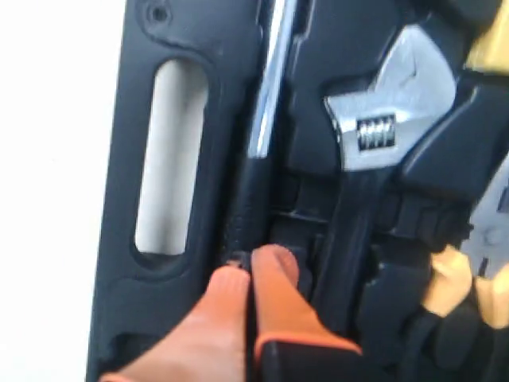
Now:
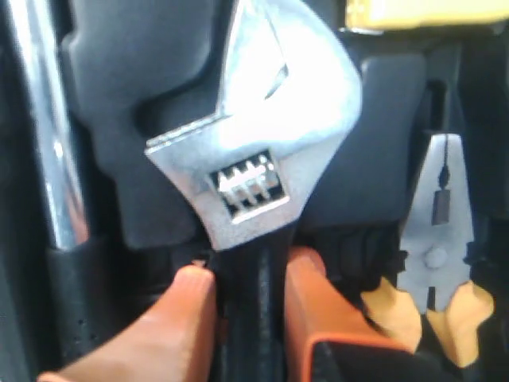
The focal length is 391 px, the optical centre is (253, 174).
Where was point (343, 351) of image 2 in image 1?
on the gripper
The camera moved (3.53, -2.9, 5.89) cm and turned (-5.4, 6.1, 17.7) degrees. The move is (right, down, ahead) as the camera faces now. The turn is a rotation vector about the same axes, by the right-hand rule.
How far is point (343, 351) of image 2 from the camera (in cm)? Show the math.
Same point in image 1: it moves with the camera, so can't triangulate
Estimated depth ≈ 6.8 cm
